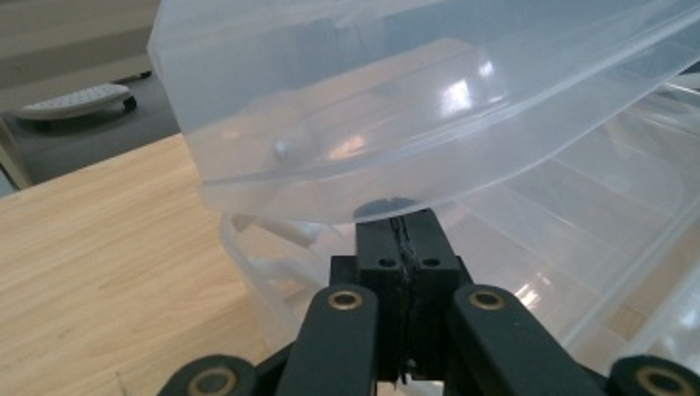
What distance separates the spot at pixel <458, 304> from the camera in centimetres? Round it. 7 cm
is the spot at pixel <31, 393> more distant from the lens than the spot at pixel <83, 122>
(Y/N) N
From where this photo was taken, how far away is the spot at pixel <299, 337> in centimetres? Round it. 6 cm
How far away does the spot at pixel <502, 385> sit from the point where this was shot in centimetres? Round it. 5 cm
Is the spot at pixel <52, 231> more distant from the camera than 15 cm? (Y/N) Y
